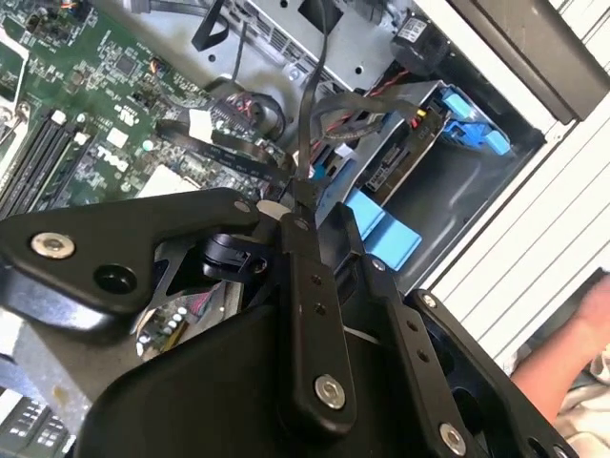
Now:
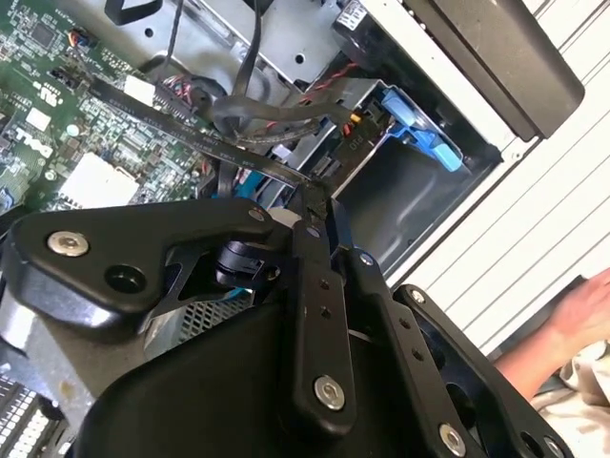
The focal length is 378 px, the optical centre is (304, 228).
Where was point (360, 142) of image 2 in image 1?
[427, 133]
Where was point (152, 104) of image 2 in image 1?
[213, 120]
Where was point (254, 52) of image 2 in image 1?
[320, 66]
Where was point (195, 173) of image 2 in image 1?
[254, 179]
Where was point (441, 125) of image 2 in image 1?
[491, 115]
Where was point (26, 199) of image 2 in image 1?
hidden
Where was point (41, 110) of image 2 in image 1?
[120, 129]
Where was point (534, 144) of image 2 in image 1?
[572, 126]
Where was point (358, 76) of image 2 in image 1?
[412, 81]
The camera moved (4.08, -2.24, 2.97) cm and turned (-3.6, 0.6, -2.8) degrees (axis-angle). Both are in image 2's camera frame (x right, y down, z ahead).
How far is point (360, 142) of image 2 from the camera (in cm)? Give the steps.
In image 1: (427, 133)
Lens distortion: small
With the camera's turn undone = (427, 133) rotated by (3.6, -0.6, 2.8) degrees = (430, 114)
Shift in x = 430 - 360 = 70 px
Pixels from centre = 430 - 304 = 126 px
Depth = (focal length * move right - pixels from centre * move ahead) / shift = (378 * 4.08 - 126 * 2.97) / 70 = (1542.24 - 374.22) / 70 = 1168.02 / 70 = 16.7 cm
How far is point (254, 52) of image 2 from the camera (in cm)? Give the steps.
In image 1: (320, 66)
Lens distortion: small
With the camera's turn undone = (320, 66) rotated by (3.6, -0.6, 2.8) degrees = (325, 38)
Shift in x = 325 - 254 = 71 px
Pixels from centre = 325 - 304 = 21 px
Depth = (focal length * move right - pixels from centre * move ahead) / shift = (378 * 4.08 - 21 * 2.97) / 71 = (1542.24 - 62.37) / 71 = 1479.87 / 71 = 20.8 cm
